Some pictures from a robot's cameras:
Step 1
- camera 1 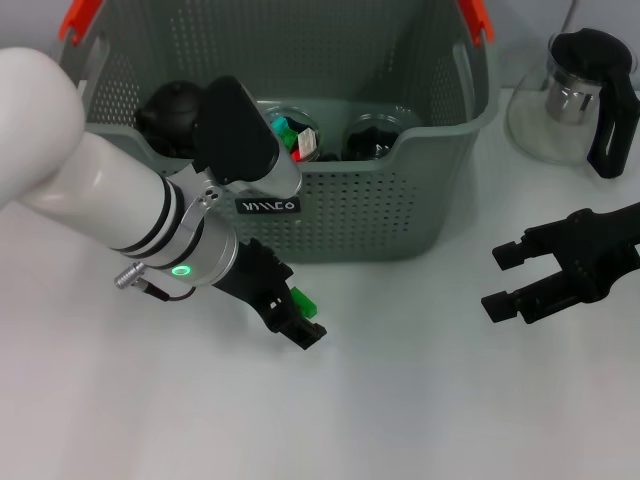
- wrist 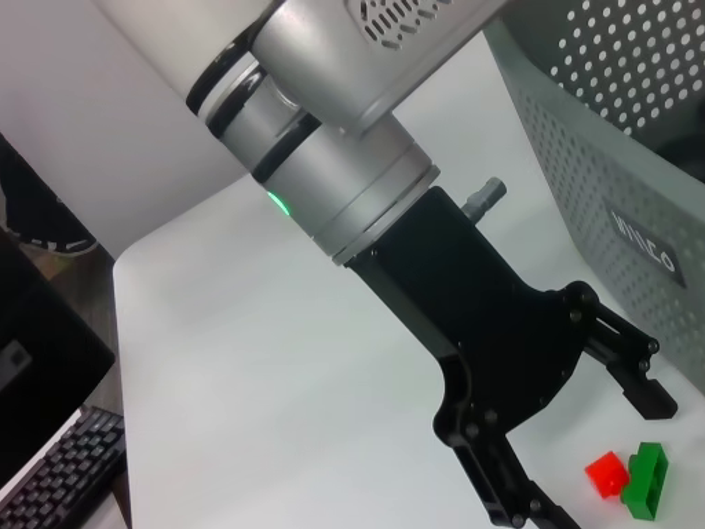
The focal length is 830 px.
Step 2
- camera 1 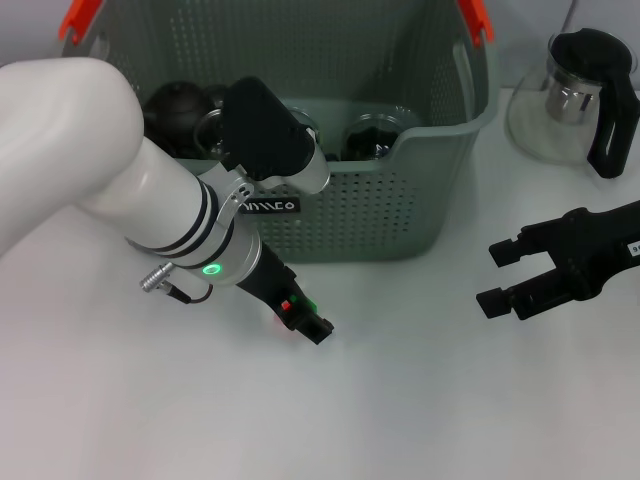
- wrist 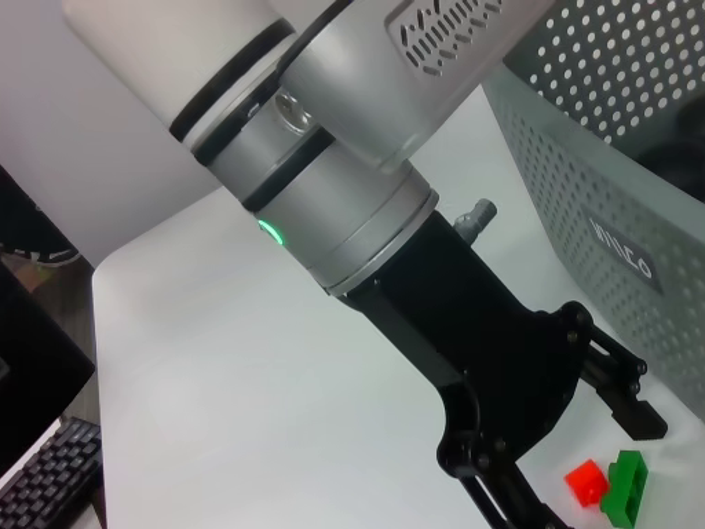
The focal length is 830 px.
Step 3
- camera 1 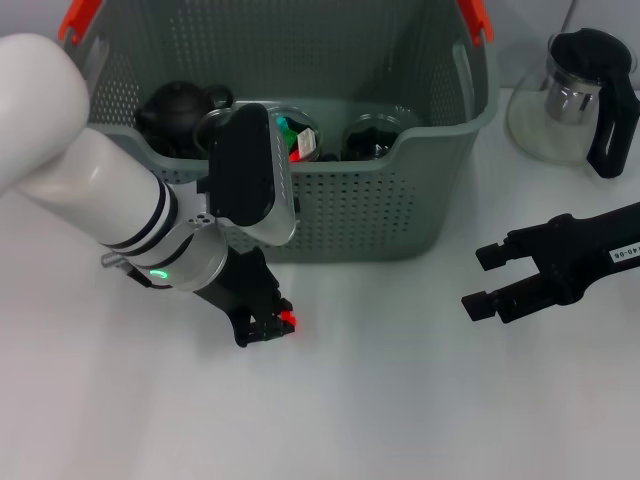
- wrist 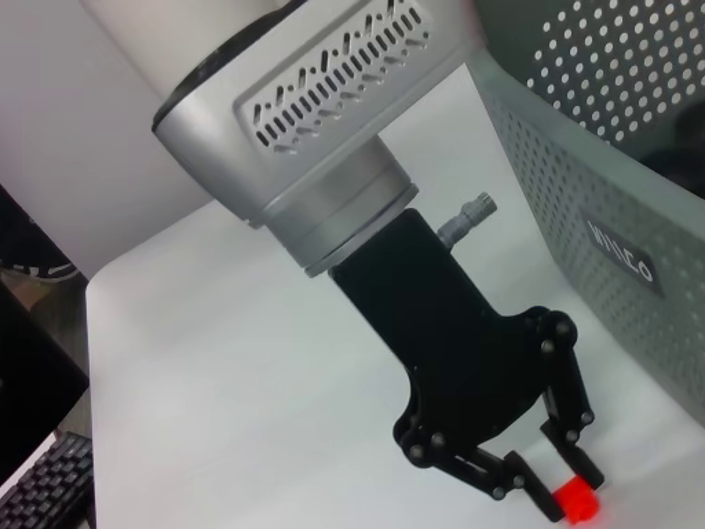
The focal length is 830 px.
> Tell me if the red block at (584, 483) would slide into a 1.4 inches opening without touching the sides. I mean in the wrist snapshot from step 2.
Yes
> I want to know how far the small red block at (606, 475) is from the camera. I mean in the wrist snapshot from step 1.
14.6 inches
